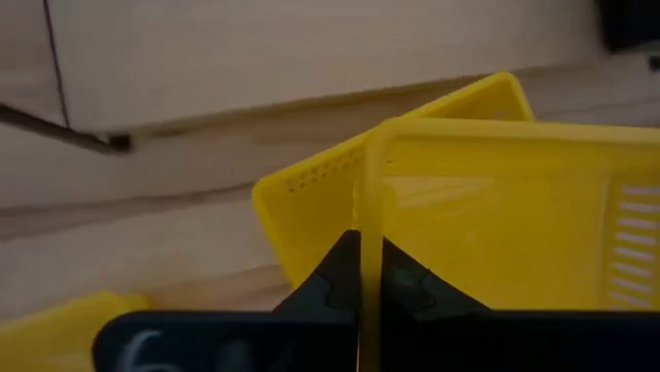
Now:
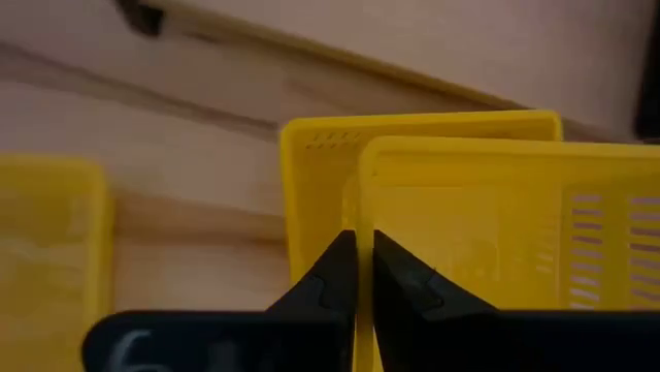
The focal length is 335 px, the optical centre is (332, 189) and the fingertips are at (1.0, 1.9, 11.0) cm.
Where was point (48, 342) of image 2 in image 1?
out of view
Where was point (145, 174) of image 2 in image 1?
[164, 268]
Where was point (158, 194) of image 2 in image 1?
[181, 281]
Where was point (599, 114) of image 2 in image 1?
[560, 49]
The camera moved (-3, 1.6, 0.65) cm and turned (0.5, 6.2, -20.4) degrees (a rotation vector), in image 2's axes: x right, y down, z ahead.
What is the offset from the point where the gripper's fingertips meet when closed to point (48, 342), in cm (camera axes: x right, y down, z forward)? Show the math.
Match in image 1: out of view, so can't triangulate
Depth by eye ≈ 16.2 cm
Right of the camera ≈ -13.9 cm
Down from the camera ≈ 7.5 cm
From the fingertips = (right, down, depth) - fingertips = (-13.9, 7.5, 16.2) - (1.0, 1.9, 11.0) = (-14.9, 5.6, 5.2) cm
Between the fingers? no
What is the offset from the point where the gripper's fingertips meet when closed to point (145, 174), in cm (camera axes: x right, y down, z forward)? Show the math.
Match in image 1: (164, 268)
Lens distortion: small
With the camera's turn undone = (164, 268) rotated by (-0.5, -6.2, 20.4) degrees = (97, 202)
Parallax in x = 97 - 145 = -48 px
Pixels from centre = 97 - 332 = -235 px
Depth = (focal length · move right - pixels from centre · move ahead) / parallax = (335 · (-3) - (-235) · 0.65) / (-48) = (-1005 - (-152.75)) / (-48) = -852.25 / (-48) = 17.8 cm
Right of the camera = (x - centre x) · depth / focal length = (145 - 332) · 17.8 / 335 = -9.9 cm
Down from the camera = (y - centre y) · depth / focal length = (174 - 189) · 17.8 / 335 = -0.8 cm
From the fingertips = (right, down, depth) - fingertips = (-9.9, -0.8, 17.8) - (1.0, 1.9, 11.0) = (-10.9, -2.7, 6.8) cm
Between the fingers? no
